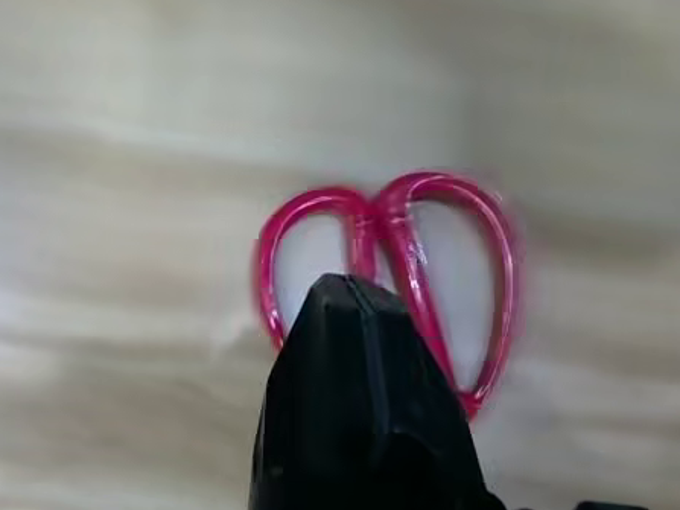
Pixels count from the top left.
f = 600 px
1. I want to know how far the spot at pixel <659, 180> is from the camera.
Maybe 20.9 centimetres.
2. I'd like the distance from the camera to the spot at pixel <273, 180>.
It's 20.1 centimetres away.
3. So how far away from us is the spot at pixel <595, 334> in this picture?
Estimated at 19.6 centimetres.
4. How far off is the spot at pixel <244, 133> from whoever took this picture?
Around 20.5 centimetres.
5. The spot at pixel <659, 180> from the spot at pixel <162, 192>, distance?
About 16.8 centimetres.
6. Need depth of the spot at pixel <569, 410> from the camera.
It's about 19.0 centimetres away.
